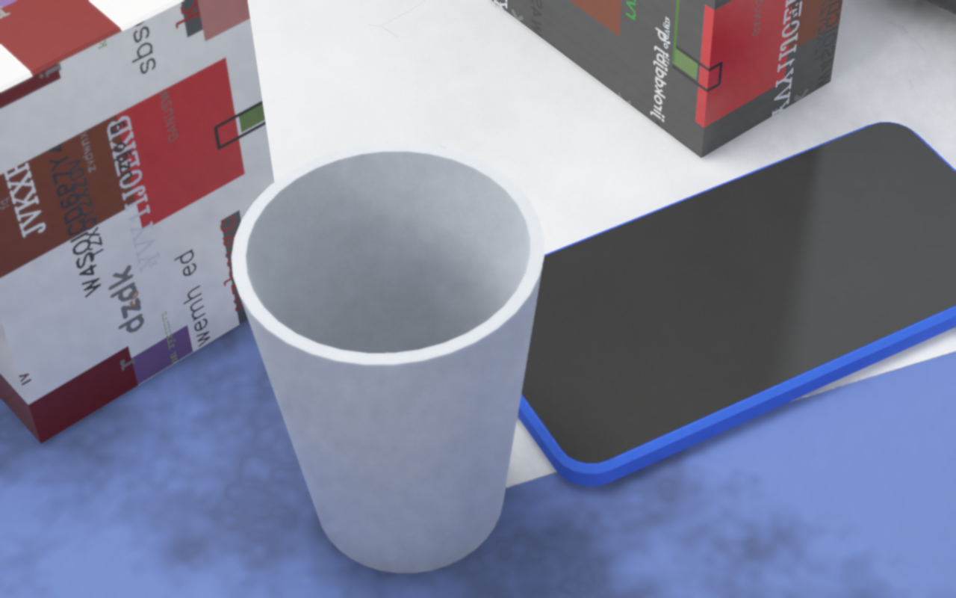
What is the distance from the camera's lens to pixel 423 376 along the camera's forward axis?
37.1 centimetres

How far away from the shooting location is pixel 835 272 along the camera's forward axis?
0.491 meters

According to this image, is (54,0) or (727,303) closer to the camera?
(54,0)

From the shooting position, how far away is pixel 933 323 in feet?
1.572

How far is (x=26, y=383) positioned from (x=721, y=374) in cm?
17.7

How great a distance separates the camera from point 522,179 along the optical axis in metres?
0.532

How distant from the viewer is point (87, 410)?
1.547 feet

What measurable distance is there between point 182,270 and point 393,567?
0.317 ft

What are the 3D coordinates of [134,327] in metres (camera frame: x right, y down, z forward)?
(-0.089, 0.007, 0.466)

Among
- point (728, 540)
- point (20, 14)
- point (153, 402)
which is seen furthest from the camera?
point (153, 402)

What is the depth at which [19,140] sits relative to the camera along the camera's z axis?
0.404m

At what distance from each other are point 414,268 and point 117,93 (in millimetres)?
81

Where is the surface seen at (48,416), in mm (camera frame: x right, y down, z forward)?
(-111, 30, 463)

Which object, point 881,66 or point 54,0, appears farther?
point 881,66

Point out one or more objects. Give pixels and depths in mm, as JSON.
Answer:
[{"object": "cup", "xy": [392, 289], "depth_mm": 436}]

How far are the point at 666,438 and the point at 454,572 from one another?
2.53 inches

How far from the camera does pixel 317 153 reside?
542 millimetres

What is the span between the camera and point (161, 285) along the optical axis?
1.521 ft
